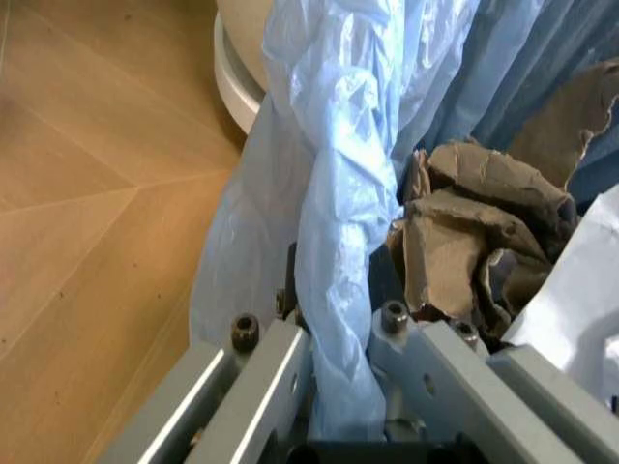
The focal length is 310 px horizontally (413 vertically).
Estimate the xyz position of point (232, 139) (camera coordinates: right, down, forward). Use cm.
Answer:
(-13.7, -13.0, 57.6)

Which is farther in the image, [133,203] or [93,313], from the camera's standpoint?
[133,203]

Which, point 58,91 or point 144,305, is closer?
point 144,305

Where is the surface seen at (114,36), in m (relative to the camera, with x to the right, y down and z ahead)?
(-0.386, -0.297, 0.624)

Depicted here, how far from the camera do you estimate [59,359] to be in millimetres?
385

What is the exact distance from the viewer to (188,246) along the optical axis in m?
0.479

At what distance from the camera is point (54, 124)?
515mm

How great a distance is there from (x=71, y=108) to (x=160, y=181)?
19.2 centimetres

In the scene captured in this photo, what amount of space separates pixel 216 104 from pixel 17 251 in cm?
35.0

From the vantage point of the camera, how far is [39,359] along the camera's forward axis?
381 mm

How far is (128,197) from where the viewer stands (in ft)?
1.609

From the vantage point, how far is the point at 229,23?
42.7 centimetres

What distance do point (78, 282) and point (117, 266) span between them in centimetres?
4.9

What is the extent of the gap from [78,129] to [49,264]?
19.1cm

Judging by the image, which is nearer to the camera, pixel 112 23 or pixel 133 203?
pixel 133 203

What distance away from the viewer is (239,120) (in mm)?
504

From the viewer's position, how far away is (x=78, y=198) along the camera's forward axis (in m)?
0.473
